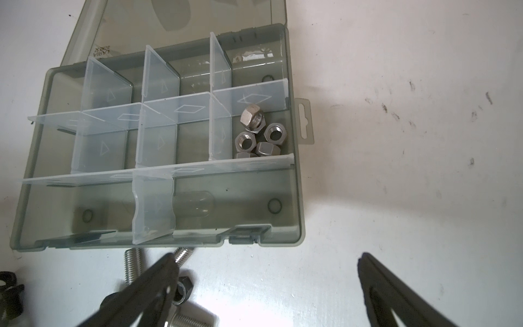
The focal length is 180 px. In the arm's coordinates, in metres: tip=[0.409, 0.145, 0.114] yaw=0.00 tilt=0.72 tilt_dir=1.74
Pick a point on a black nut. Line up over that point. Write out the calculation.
Black nut: pixel (184, 288)
Spot straight below the gripper: (274, 248)
Gap right in the picture ≈ -0.099 m
Gap up in the picture ≈ -0.046 m
Picture right, in the arm's axes = (cos(yaw), sin(yaw)) = (cos(0.00), sin(0.00)) = (1.000, 0.000)
Picture up, in the arm's axes = (-sin(yaw), cos(yaw)) = (0.000, 1.000)
Move = gap right × picture right + gap up × picture up = -0.099 × (1.000, 0.000) + (-0.046) × (0.000, 1.000) = (-0.099, -0.046) m
New position = tip + move = (0.409, 0.145) + (-0.099, -0.046) = (0.310, 0.099) m
Distance to move = √((-0.099)² + (-0.046)²) = 0.109 m
Lined up to begin with (within 0.02 m)? 0.109 ≥ 0.02, so no
